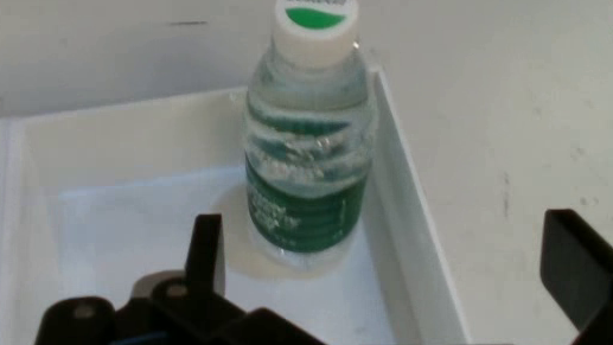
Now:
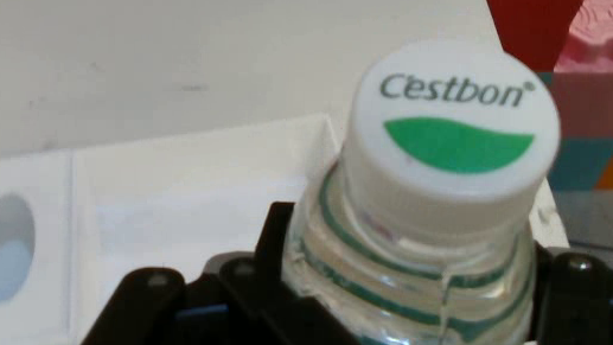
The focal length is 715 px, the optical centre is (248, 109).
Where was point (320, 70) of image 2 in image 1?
[358, 0]
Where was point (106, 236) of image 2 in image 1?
[66, 231]
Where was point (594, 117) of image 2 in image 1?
out of view
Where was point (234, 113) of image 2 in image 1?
[242, 58]
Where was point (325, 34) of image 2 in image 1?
out of view
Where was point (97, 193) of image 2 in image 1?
[52, 175]
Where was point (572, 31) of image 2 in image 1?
out of view
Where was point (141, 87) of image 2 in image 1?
[119, 22]
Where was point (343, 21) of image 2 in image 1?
out of view
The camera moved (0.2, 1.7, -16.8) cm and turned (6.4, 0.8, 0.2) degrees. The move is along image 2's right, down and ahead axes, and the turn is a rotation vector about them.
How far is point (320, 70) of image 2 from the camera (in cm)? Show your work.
Same point in image 1: (358, 0)
Lens distortion: small
Without the rotation = (358, 0) rotated by (-6.4, -0.8, -0.2) degrees = (346, 80)
Parallax in x = 346 - 320 = 26 px
Pixels from centre = 346 - 248 = 98 px
Depth = (focal length · move right - pixels from centre · move ahead) / parallax = (715 · 0.2 - 98 · (-16.8)) / 26 = (143 - (-1646.4)) / 26 = 1789.4 / 26 = 68.8 cm
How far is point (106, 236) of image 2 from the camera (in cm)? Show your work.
Same point in image 1: (66, 231)
Lens distortion: small
Without the rotation = (66, 231) rotated by (-6.4, -0.8, -0.2) degrees = (51, 316)
Parallax in y = 316 - 236 = 80 px
Pixels from centre = 316 - 109 = 207 px
Depth = (focal length · move down - pixels from centre · move ahead) / parallax = (715 · 1.7 - 207 · (-16.8)) / 80 = (1215.5 - (-3477.6)) / 80 = 4693.1 / 80 = 58.7 cm
